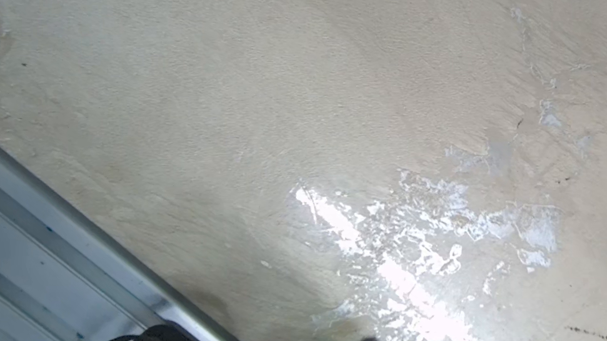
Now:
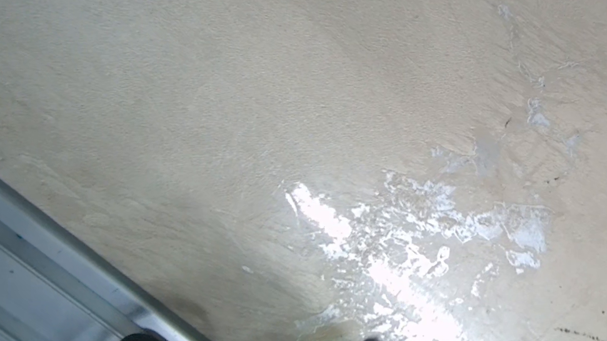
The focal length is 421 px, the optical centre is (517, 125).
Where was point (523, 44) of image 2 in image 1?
[535, 46]
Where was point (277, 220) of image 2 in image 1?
[295, 217]
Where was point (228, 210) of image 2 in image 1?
[248, 206]
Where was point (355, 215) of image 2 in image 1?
[370, 212]
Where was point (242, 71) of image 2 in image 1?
[263, 71]
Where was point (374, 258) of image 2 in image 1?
[388, 255]
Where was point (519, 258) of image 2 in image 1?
[529, 257]
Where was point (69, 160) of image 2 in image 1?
[98, 156]
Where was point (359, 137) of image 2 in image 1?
[374, 136]
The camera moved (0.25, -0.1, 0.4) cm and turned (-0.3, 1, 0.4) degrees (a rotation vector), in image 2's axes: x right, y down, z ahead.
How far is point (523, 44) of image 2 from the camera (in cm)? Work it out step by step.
In image 1: (535, 46)
Lens distortion: small
Without the rotation = (535, 46) rotated by (0.3, -1, -0.4) degrees = (527, 44)
Shift in x = 527 − 523 = 4 px, too small to triangulate
Depth ≈ 22.5 cm
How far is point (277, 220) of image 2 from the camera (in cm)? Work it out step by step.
In image 1: (295, 217)
Lens distortion: small
Without the rotation = (295, 217) rotated by (0.3, -1, -0.4) degrees = (286, 217)
Shift in x = 286 − 277 = 9 px, too small to triangulate
Depth ≈ 21.0 cm
